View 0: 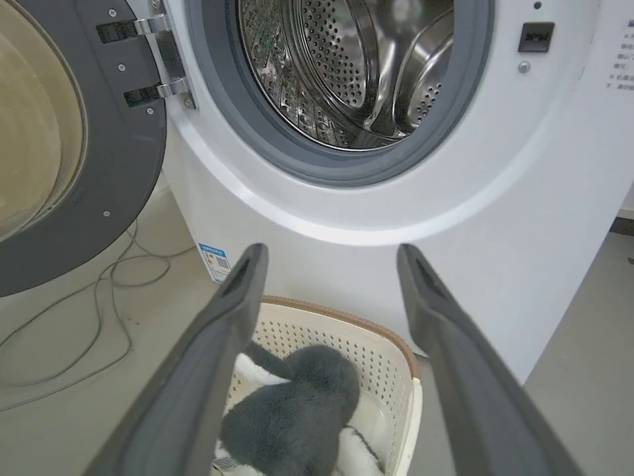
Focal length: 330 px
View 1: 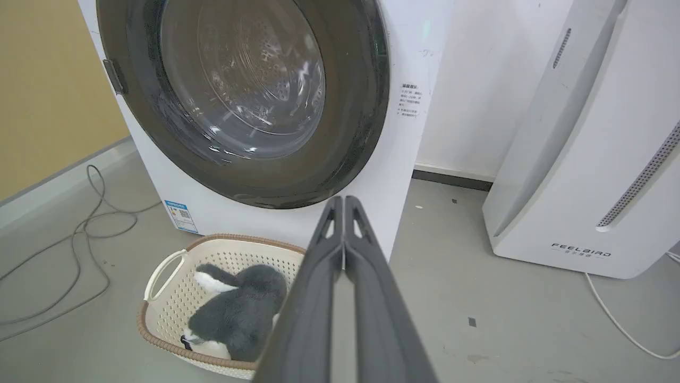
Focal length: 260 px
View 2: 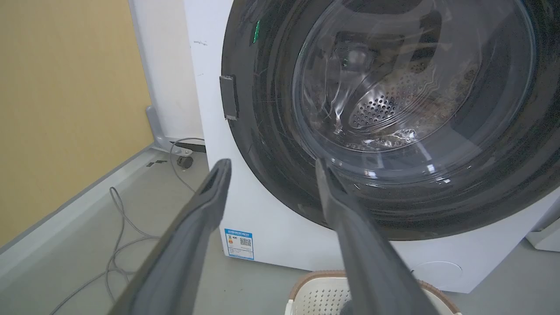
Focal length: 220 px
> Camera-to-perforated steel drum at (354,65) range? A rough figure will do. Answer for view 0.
68 centimetres
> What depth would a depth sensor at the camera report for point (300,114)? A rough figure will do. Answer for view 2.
35 centimetres
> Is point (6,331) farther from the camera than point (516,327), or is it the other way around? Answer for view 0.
point (6,331)
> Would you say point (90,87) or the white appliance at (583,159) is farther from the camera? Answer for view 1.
point (90,87)
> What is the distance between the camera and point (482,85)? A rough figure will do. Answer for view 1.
78 centimetres
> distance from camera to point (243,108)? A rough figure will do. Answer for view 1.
51 centimetres
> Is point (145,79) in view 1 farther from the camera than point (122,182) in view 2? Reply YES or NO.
NO
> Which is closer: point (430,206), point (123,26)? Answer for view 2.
point (430,206)
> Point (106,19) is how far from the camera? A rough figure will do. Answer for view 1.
39 centimetres
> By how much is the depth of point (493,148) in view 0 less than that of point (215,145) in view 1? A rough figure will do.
21 centimetres
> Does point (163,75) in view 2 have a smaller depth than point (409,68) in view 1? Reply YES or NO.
NO
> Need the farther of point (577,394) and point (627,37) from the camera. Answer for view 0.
point (577,394)
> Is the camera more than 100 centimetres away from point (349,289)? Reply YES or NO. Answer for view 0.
NO
